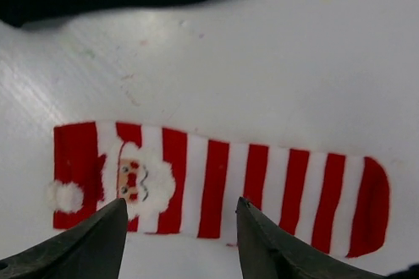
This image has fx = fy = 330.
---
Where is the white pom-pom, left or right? Left.
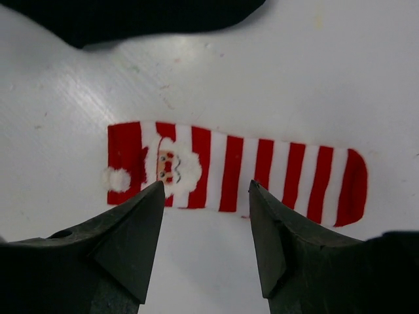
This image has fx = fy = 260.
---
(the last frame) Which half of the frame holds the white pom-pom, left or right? Left.
